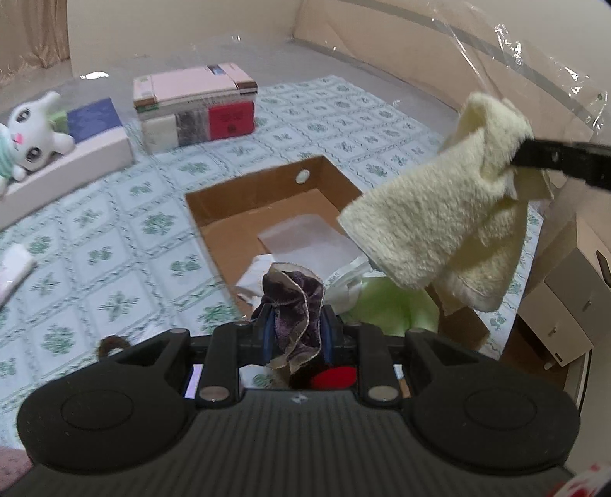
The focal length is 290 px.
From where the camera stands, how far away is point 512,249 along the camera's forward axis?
16.3 centimetres

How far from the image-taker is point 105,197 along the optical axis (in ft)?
1.249

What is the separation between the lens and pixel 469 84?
2.866ft

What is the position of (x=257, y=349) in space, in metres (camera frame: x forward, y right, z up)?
(0.095, -0.017, -0.035)

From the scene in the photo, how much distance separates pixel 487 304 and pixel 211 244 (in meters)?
0.318

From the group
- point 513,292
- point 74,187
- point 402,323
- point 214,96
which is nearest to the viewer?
point 402,323

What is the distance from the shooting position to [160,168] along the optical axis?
0.438m

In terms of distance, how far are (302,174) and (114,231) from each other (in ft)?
0.962

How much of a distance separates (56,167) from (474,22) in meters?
1.376

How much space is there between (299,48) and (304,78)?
53.5 cm

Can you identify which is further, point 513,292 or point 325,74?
point 325,74

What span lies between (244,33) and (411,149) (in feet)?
3.708

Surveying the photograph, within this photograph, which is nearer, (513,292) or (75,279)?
(75,279)

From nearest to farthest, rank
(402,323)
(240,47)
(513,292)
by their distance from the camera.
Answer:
(402,323) < (513,292) < (240,47)

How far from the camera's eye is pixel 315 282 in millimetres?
141

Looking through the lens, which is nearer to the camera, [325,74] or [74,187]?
[74,187]

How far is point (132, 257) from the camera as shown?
0.331m

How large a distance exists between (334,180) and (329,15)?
1342 mm

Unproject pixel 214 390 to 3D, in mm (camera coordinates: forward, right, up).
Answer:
(62, -22, -35)

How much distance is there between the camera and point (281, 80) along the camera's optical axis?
0.806 meters

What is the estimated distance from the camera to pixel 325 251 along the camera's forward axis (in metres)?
0.369

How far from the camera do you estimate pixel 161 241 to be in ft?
1.161

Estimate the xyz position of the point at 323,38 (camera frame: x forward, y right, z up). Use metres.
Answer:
(1.253, 0.101, 1.122)
